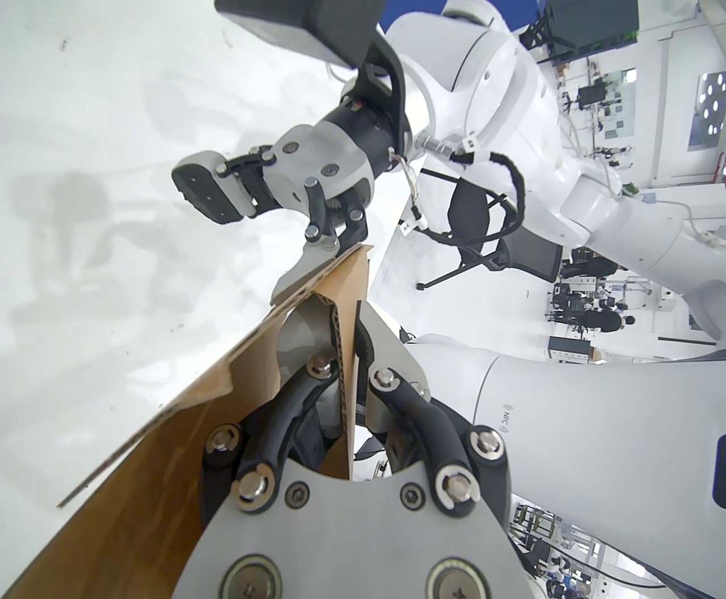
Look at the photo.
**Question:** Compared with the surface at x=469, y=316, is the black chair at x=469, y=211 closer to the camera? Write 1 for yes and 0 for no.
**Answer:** 1

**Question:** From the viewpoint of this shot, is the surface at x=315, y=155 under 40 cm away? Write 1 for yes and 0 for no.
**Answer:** 1

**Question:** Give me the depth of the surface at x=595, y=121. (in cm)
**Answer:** The distance between the lens and the surface at x=595, y=121 is 477.4 cm.

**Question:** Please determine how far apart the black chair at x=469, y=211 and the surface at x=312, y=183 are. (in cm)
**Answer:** distance from the black chair at x=469, y=211 to the surface at x=312, y=183 is roughly 148.5 cm

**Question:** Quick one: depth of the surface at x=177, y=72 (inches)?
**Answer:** The camera sees the surface at x=177, y=72 at a depth of 9.9 in.

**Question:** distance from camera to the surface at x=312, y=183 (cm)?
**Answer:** Relative to the camera, the surface at x=312, y=183 sits at a depth of 16.4 cm.

